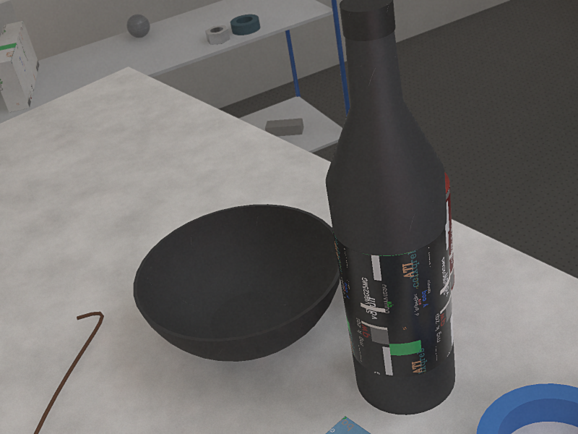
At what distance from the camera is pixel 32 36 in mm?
2633

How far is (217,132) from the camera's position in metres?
0.98

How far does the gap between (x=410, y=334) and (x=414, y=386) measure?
5.1 centimetres

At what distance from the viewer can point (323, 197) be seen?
32.66 inches

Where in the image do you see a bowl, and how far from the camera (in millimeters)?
(239, 281), 724 millimeters

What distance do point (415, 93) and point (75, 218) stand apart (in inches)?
87.34

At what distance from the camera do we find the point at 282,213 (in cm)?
71.4

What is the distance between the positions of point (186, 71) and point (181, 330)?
2383 millimetres

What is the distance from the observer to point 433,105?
2.83 m

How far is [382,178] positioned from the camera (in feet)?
1.54

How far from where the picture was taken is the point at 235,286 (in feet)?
2.37

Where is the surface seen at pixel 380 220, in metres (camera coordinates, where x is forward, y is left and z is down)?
(0.479, -0.056, 0.002)

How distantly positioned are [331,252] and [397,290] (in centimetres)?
16.7

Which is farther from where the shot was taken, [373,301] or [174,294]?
[174,294]

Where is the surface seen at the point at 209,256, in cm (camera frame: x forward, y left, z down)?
(72.5, 7.4, 3.6)

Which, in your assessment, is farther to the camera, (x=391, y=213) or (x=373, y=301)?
(x=373, y=301)

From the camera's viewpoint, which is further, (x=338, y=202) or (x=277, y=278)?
(x=277, y=278)

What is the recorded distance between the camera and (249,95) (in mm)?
3117
